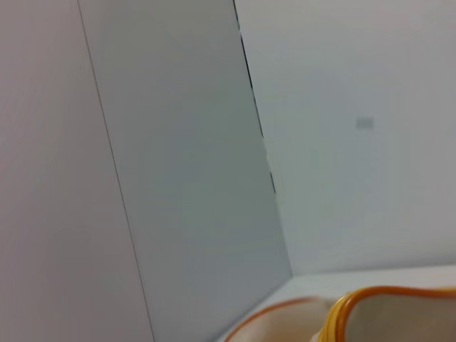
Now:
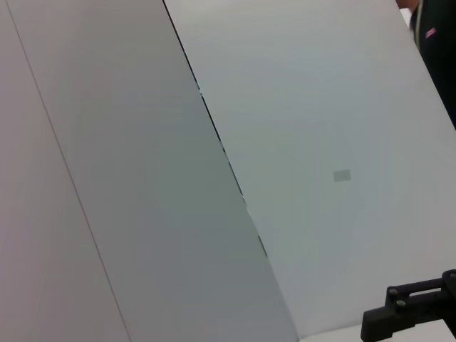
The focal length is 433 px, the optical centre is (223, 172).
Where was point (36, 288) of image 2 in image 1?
[48, 167]
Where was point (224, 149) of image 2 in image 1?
[250, 82]
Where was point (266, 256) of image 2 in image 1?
[274, 192]
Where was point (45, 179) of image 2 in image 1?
[68, 68]
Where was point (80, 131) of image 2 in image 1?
[108, 30]
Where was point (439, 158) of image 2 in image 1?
out of view
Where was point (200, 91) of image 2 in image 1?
[236, 17]
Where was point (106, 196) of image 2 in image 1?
[125, 99]
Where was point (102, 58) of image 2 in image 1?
out of view
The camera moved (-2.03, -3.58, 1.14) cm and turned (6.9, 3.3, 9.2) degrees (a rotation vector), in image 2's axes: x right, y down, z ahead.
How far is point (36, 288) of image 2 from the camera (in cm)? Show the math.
Same point in image 1: (48, 167)
Lens distortion: small
Without the rotation = (48, 167) rotated by (-6.9, -3.3, -9.2) degrees = (22, 251)
Parallax in y = 251 − 288 = -37 px
Pixels from centre = 251 − 172 = 79 px
Depth = (focal length × move down − pixels from centre × move ahead) ÷ parallax = (433 × (-3.58) − 79 × 1.14) ÷ (-37) = (-1550.14 − 90.06) ÷ (-37) = -1640.2 ÷ (-37) = 44.3 cm
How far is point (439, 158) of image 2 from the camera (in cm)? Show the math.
Same point in image 1: out of view, so can't triangulate
Depth ≈ 78.5 cm
